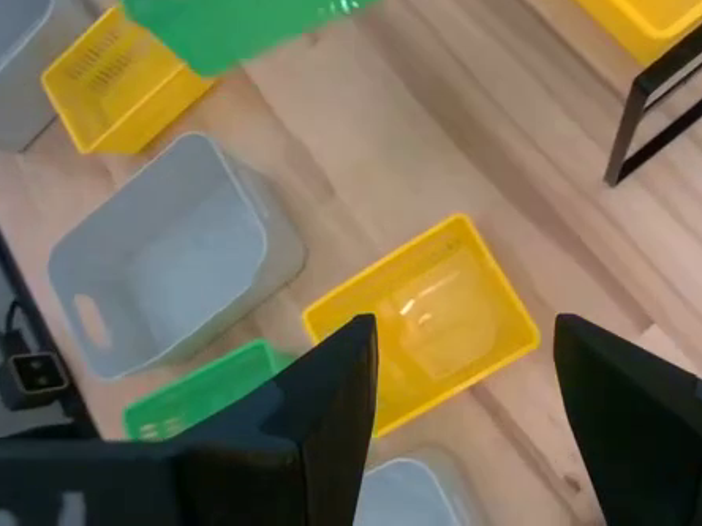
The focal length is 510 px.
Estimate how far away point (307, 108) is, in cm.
49.6
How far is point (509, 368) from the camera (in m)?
0.413
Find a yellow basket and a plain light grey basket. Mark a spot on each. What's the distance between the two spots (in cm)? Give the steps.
Yellow basket: at (120, 86), depth ≈ 55.4 cm
Plain light grey basket: at (181, 255), depth ≈ 50.7 cm
Offset across the image ≈ 20.4 cm
Depth offset = 55.4 − 50.7 = 4.7 cm
Distance = √(offset across the image² + depth offset²) = √(20.4² + 4.7²) = 20.9 cm
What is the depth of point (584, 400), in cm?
9.0
